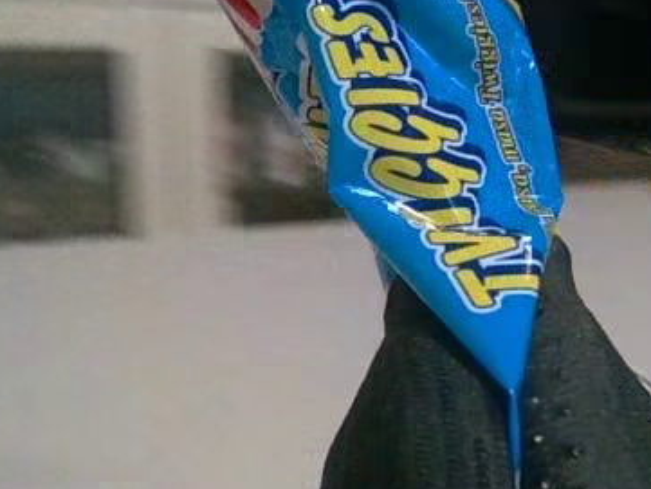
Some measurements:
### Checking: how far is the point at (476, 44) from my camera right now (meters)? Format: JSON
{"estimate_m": 0.090}

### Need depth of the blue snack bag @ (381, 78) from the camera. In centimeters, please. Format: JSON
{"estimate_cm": 8.9}

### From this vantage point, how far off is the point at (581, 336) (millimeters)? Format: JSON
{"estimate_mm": 74}

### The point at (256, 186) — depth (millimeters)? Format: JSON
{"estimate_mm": 1131}

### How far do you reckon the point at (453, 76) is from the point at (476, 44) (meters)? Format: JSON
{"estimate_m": 0.005}

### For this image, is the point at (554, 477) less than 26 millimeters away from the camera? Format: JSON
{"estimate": false}

